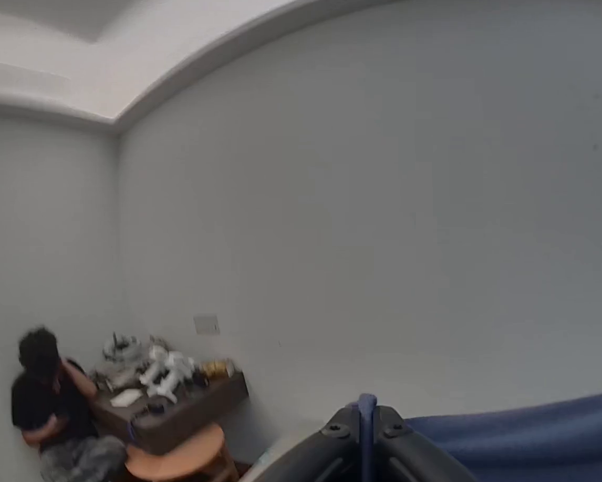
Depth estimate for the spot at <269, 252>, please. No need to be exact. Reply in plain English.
Along the camera's viewing axis, the spot at <269, 252> is 1.3m out.
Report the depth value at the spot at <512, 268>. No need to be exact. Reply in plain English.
From the viewpoint of this photo, the spot at <512, 268> is 0.8m away.
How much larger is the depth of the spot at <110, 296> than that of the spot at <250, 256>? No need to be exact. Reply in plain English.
The difference in camera distance, the spot at <110, 296> minus the spot at <250, 256>, is 0.4m.
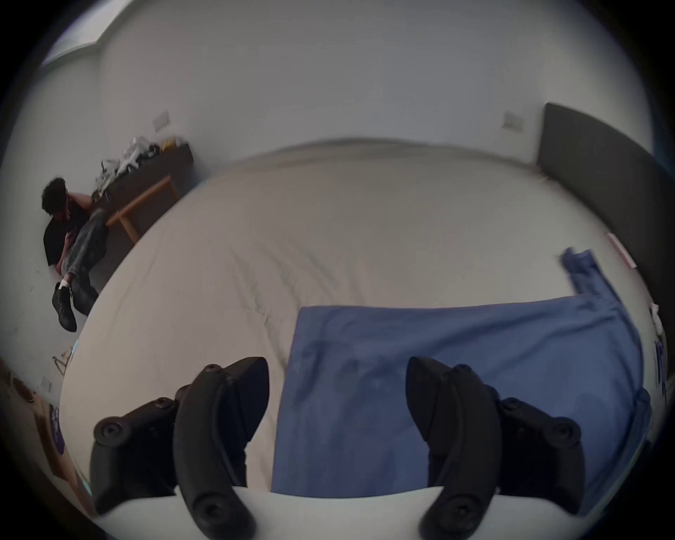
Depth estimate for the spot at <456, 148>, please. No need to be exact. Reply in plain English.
Along the camera's viewing axis, the spot at <456, 148> is 0.8m out.
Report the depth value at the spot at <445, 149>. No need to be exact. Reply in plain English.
From the viewpoint of this photo, the spot at <445, 149> is 0.8m away.
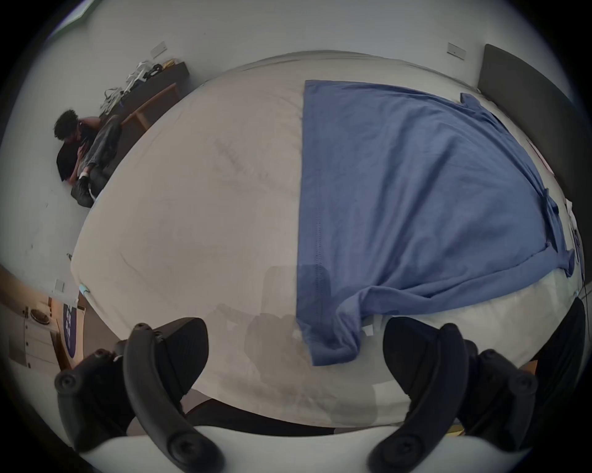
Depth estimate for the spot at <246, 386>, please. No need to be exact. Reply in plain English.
Along the camera's viewing axis, the spot at <246, 386> is 0.1m out.
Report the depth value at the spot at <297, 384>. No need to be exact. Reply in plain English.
From the viewpoint of this photo, the spot at <297, 384> is 0.1m away.
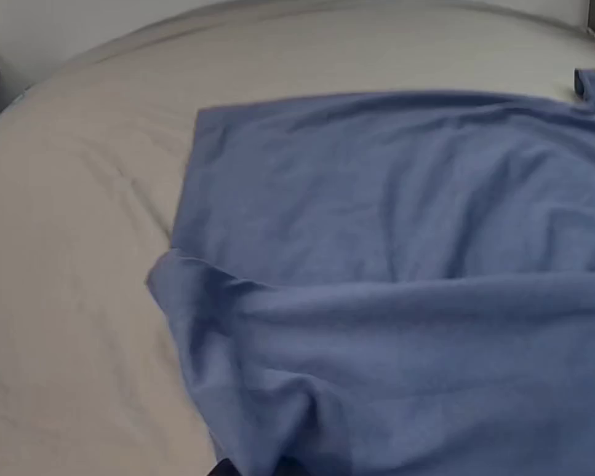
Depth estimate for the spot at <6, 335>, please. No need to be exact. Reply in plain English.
Along the camera's viewing axis, the spot at <6, 335> is 0.2m out.
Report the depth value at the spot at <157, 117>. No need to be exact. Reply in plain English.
From the viewpoint of this photo, the spot at <157, 117> is 0.4m away.
